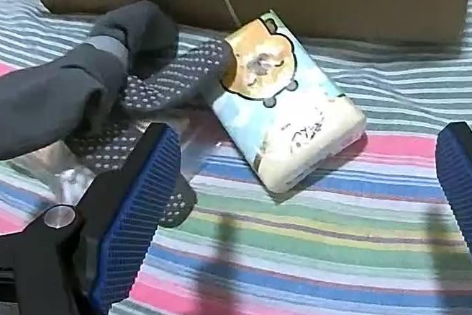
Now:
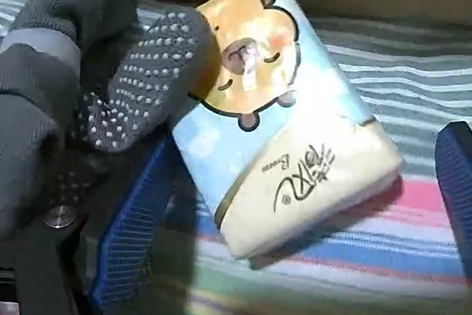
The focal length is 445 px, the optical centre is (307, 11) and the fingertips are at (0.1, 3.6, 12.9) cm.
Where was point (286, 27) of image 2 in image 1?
[285, 46]
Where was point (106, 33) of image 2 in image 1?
[150, 48]
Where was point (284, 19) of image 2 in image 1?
[284, 41]
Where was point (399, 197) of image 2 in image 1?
[366, 146]
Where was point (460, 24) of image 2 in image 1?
[403, 41]
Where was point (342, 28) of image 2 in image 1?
[326, 45]
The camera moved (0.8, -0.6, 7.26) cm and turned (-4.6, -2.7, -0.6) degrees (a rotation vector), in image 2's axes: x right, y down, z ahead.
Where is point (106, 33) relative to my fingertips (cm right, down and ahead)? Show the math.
Match in image 1: (150, 48)
Lens distortion: too large to triangulate
Depth by eye ~ 13.0 cm
Right of the camera ~ -6.3 cm
Down from the camera ~ 0.7 cm
Offset = (right, down, depth) - fingertips = (-6.3, 0.7, 13.0) - (0.1, 3.6, 12.9) = (-6.4, -2.9, 0.1) cm
Would the fingertips close on that exact spot? no
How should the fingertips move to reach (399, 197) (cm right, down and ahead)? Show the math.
Match in image 1: (366, 146)
Lens distortion: significant, but it mostly cancels in the depth
Without the rotation = (366, 146) rotated by (4.6, 2.7, 0.6) degrees = (385, 109)
Parallax in y = 109 - 197 = -88 px
Pixels from centre = 109 - 11 = 98 px
Depth = (focal length * move down - pixels from centre * move ahead) / parallax = (445 * (-0.6) - 98 * 7.26) / (-88) = (-267 - 711.48) / (-88) = -978.48 / (-88) = 11.1 cm
Right of the camera ~ 2.5 cm
Down from the camera ~ 5.0 cm
Offset = (right, down, depth) - fingertips = (2.5, 5.0, 11.1) - (0.1, 3.6, 12.9) = (2.4, 1.4, -1.8) cm
Would the fingertips close on that exact spot? maybe
